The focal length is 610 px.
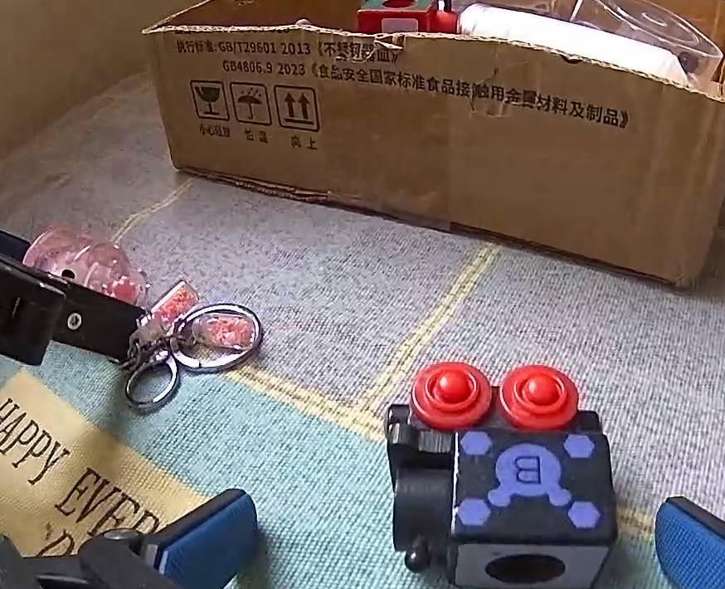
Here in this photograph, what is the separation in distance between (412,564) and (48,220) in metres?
0.254

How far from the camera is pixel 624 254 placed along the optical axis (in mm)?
207

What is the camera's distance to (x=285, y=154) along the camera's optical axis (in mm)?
259

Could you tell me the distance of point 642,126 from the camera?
0.575ft

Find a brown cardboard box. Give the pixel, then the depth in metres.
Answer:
(445,145), 0.218 metres

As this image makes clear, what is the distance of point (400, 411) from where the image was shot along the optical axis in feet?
0.503

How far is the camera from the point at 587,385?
17.7cm

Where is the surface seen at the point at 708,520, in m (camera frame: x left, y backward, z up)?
(-0.066, -0.100, -0.043)

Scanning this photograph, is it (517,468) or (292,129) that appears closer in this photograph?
(517,468)

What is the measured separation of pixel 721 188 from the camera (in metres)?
0.174

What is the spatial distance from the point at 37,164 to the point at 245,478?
274 mm

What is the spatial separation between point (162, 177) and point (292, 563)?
22.2 cm

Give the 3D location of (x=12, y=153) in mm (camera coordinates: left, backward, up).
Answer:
(245, -373, 102)

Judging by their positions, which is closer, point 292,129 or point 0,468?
point 0,468

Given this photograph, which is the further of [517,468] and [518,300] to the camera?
[518,300]

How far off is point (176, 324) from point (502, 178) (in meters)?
0.125

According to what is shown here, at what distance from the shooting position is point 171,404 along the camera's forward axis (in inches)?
7.33

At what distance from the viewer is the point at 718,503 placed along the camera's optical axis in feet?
0.458
